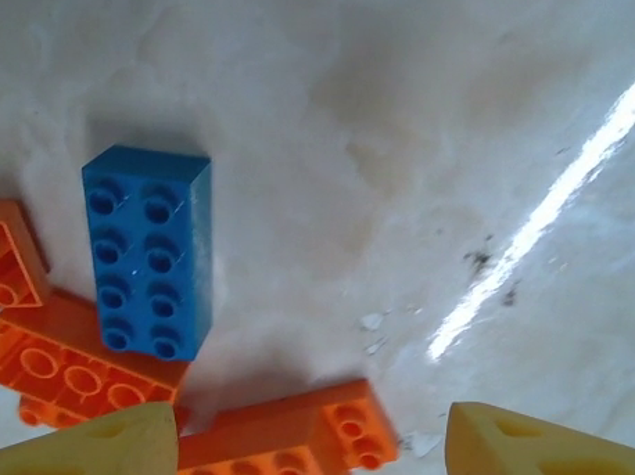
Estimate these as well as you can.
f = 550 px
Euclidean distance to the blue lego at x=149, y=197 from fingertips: 3.2 inches
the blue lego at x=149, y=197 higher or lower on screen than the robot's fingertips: higher
